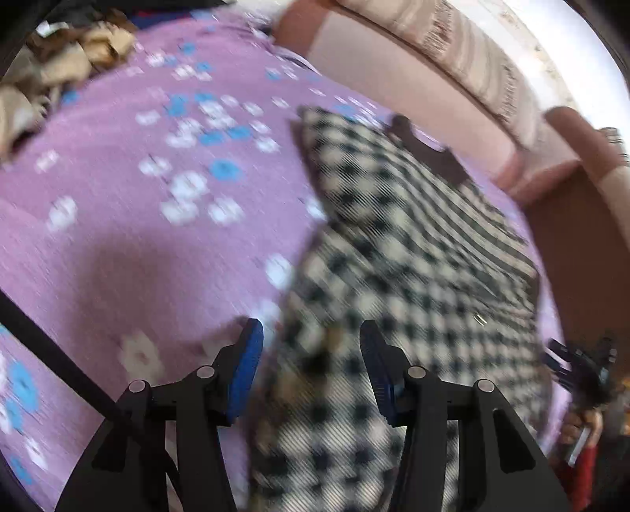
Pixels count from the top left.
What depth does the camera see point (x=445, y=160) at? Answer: 0.335 meters.
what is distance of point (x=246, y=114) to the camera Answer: 0.207 meters.
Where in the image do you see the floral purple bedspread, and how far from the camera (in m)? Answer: (x=138, y=221), 0.117 meters
